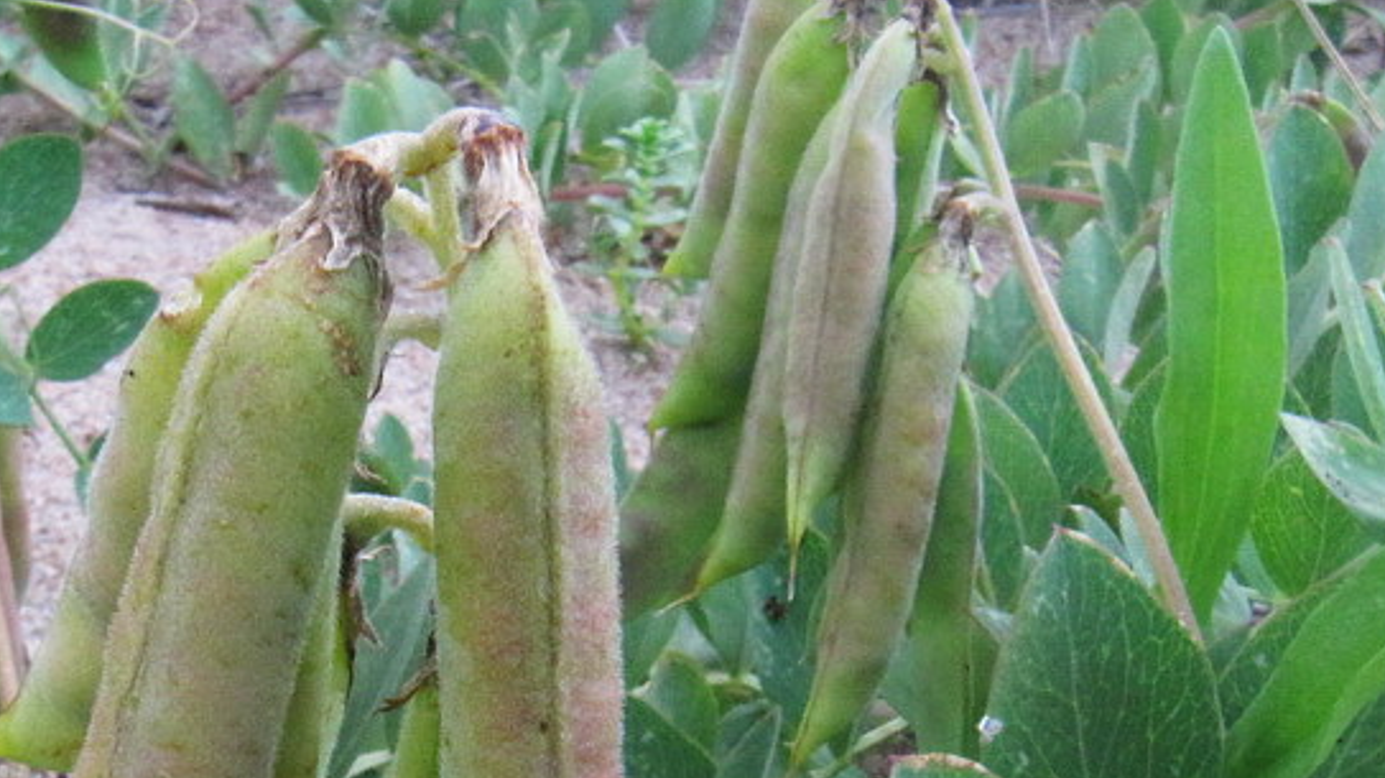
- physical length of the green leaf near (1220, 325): 34 millimetres
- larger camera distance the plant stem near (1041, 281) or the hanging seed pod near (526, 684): the plant stem
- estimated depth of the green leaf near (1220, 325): 214 millimetres
